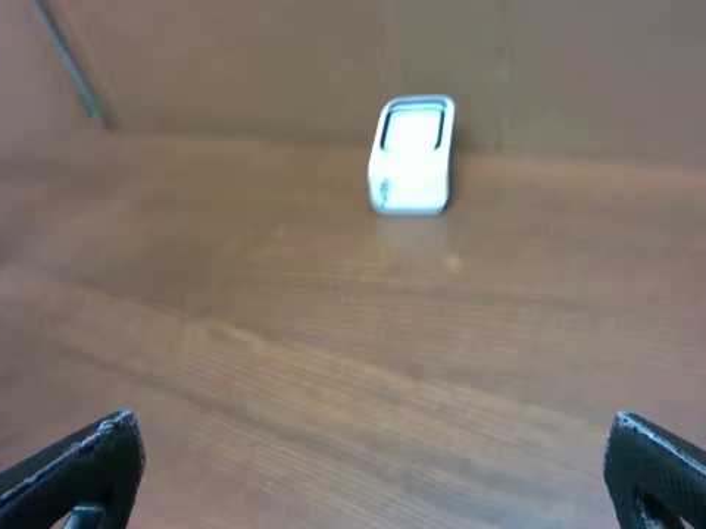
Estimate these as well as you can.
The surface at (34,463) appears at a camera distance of 0.07 metres.
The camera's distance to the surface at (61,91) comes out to 1.01 metres.
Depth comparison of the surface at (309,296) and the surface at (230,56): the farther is the surface at (230,56).
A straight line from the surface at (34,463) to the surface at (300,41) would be 0.70 metres long.
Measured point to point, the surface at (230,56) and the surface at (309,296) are 0.48 metres apart.
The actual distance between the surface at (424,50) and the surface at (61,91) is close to 0.81 metres.
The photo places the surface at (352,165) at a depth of 0.67 metres.
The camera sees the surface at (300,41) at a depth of 0.68 metres.
